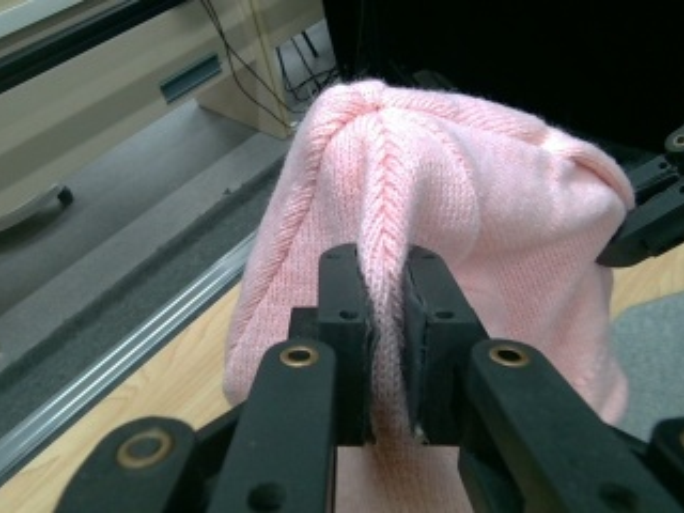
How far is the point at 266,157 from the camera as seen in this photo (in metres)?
1.67

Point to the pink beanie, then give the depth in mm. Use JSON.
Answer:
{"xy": [443, 204], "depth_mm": 115}

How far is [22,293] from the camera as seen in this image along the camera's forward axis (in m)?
1.39

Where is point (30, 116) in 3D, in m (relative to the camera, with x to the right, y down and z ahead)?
(-0.753, -0.339, 1.094)

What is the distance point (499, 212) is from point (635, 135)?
4.287 feet

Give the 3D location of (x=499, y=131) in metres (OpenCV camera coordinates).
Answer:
(0.050, -0.040, 0.148)

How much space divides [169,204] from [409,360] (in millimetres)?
1611

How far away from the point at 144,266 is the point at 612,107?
1.37 m

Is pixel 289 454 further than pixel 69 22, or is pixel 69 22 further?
pixel 69 22

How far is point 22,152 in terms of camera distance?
111.4 cm

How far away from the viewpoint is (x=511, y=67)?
133.0 cm

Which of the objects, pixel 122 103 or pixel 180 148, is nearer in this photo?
pixel 122 103

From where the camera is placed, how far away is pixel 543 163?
0.499 ft

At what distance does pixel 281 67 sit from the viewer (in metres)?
1.63

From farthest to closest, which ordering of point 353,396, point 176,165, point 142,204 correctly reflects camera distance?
point 176,165, point 142,204, point 353,396

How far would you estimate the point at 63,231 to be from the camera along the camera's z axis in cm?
156.1

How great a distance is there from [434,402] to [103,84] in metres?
1.36

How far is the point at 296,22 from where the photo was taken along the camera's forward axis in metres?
1.55
